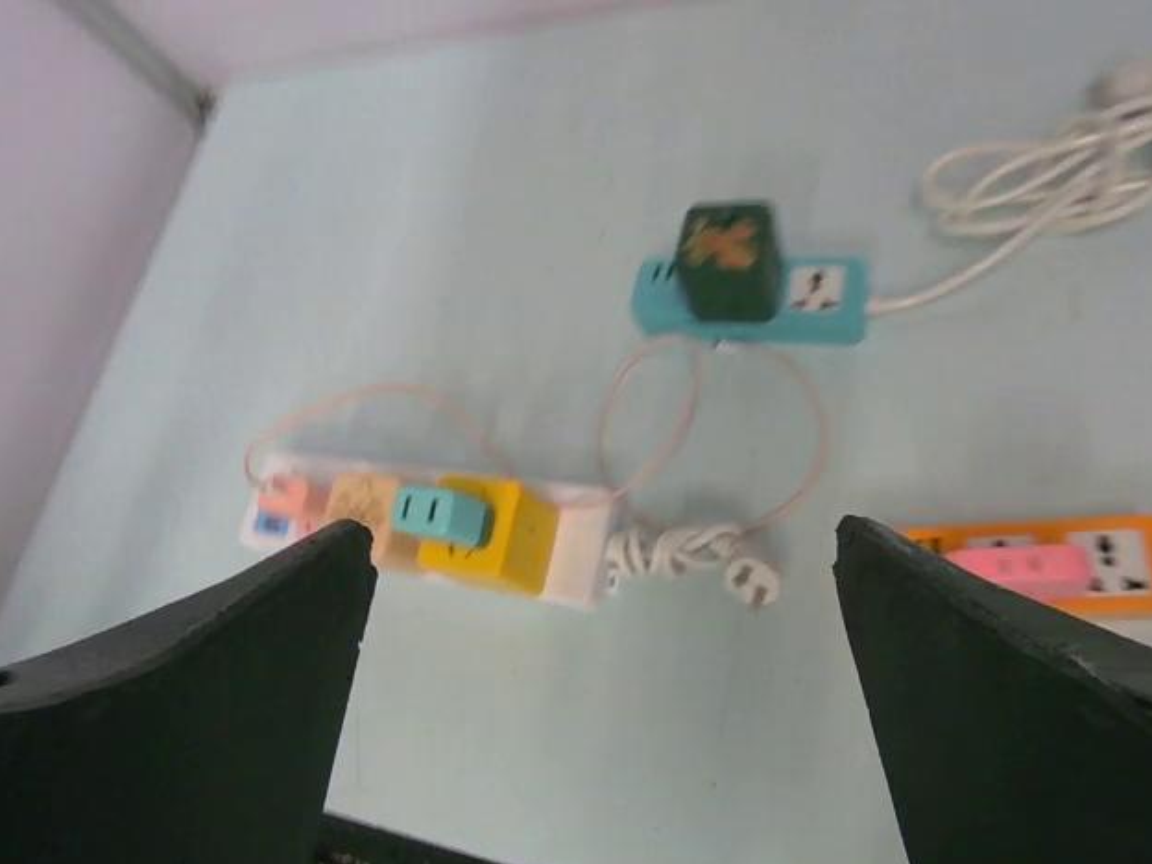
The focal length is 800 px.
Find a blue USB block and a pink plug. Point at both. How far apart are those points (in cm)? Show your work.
Blue USB block: at (444, 516), depth ≈ 42.9 cm
Pink plug: at (1040, 571), depth ≈ 39.0 cm
Gap in the image plane ≈ 30.3 cm
Depth gap = 42.9 - 39.0 = 3.9 cm
Straight-line distance = √(gap in the image plane² + depth gap²) = √(30.3² + 3.9²) = 30.5 cm
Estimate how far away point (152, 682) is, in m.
0.077
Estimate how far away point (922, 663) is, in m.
0.110
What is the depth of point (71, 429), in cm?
85.1
